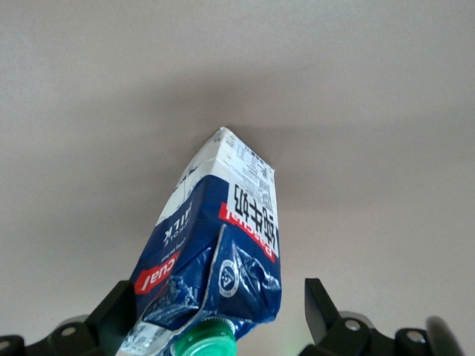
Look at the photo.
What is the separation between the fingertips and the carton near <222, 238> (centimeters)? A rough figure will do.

Around 3 centimeters, I'd say.

